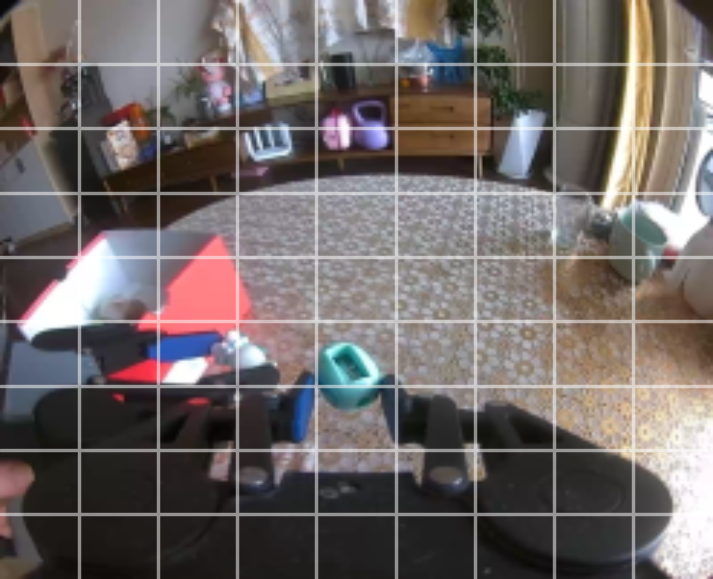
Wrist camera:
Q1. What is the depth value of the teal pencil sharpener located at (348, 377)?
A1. The teal pencil sharpener located at (348, 377) sits about 14.1 centimeters away.

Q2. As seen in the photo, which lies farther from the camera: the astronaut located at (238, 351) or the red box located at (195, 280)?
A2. The red box.

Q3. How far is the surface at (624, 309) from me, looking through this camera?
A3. I'd say 31.4 centimeters.

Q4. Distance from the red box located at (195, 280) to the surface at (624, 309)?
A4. Roughly 49.9 centimeters in a straight line.

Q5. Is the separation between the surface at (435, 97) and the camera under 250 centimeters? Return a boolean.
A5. True

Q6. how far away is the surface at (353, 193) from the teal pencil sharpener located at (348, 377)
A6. Roughly 49.2 centimeters in a straight line.

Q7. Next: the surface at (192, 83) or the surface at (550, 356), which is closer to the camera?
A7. the surface at (550, 356)

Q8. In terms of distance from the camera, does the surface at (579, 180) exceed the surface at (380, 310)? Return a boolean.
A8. True

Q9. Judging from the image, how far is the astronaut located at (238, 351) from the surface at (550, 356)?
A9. roughly 29.1 centimeters

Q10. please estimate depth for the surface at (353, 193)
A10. Looks like 57.7 centimeters.

